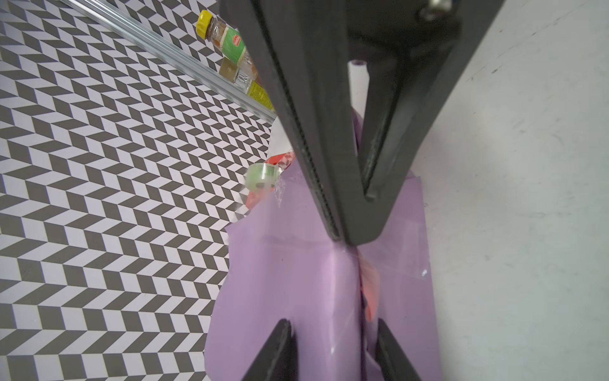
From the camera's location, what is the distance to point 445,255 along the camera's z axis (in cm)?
13.0

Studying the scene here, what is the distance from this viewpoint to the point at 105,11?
52.0 centimetres

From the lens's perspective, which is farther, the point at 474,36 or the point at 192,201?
the point at 192,201

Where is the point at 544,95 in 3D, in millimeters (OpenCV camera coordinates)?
(117, -52, 111)

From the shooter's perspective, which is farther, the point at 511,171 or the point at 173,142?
the point at 173,142

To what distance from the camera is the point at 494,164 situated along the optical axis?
0.12 m

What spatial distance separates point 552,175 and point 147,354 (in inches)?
19.55

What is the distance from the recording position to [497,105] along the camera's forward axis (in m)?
0.13

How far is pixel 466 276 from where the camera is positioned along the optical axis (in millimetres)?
118

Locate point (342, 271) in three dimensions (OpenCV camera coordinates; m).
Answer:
(0.009, 0.028, 0.089)

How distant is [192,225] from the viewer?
1.485 feet

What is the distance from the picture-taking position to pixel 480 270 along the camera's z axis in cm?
11.3

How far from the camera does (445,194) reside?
14.0cm

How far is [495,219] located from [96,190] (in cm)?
55.9

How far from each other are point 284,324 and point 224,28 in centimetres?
40.6

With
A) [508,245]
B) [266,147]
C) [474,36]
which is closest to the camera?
[474,36]
